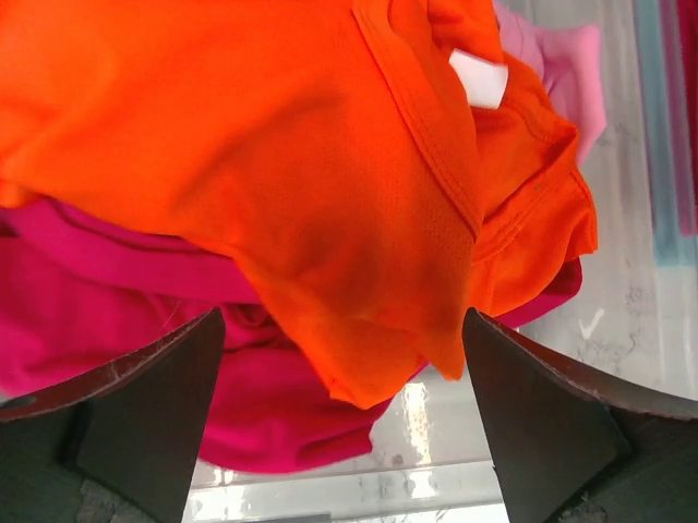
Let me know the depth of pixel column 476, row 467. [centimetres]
26.9 cm

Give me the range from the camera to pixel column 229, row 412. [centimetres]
19.6 cm

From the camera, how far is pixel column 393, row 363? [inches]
7.0 in

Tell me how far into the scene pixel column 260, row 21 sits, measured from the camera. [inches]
5.7 in

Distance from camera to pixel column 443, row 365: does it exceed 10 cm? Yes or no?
yes

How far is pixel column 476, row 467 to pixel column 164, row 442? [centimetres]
22.7 cm

